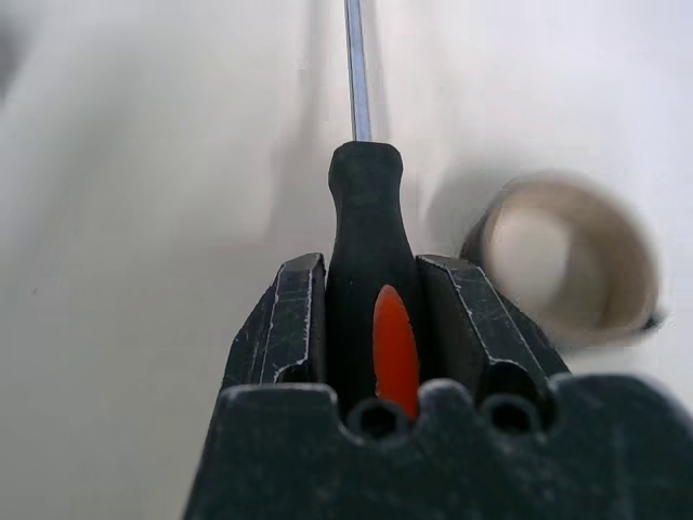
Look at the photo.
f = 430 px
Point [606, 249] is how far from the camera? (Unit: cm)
~13 centimetres
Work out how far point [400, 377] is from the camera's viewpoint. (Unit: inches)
~3 inches
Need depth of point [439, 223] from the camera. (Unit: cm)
~13 centimetres
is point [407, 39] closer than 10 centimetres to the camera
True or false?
false
